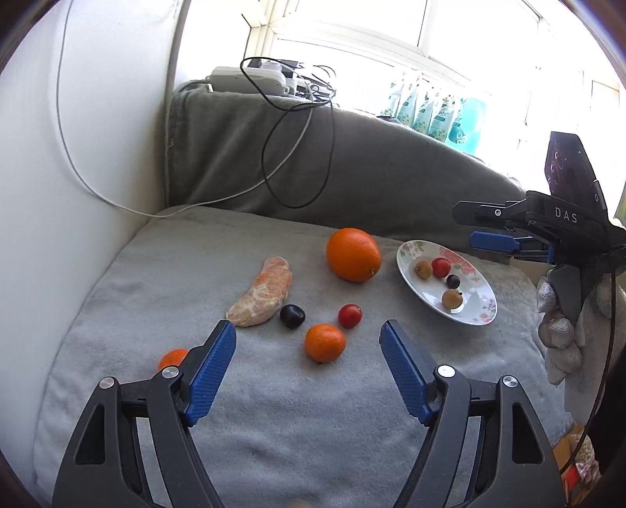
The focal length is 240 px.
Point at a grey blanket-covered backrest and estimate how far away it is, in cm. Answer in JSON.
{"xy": [396, 182], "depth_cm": 37.2}
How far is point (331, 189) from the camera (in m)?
0.379
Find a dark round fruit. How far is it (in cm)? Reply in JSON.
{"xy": [292, 316], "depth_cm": 22.3}
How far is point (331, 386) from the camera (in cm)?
18.5
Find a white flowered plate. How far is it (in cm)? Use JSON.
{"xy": [479, 307], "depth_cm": 28.2}
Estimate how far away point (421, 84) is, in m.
0.563
